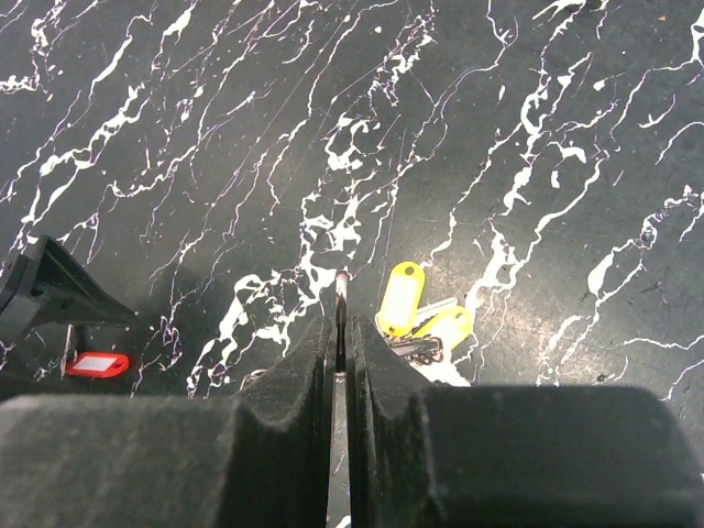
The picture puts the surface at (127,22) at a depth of 37 centimetres.
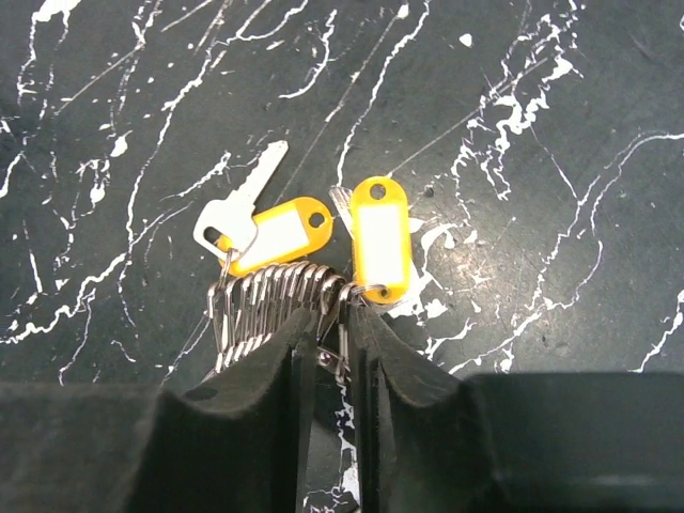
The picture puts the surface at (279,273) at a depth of 16 centimetres.
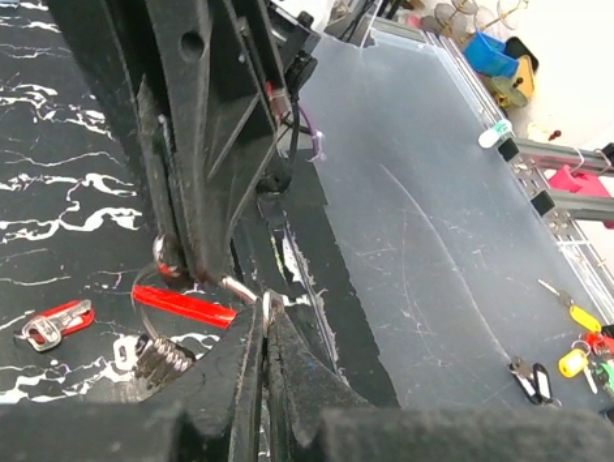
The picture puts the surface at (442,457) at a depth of 3 centimetres.
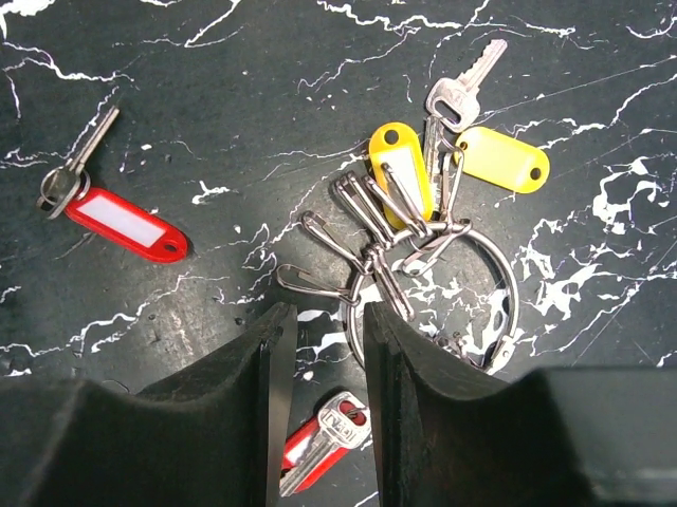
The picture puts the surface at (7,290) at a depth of 16 centimetres.
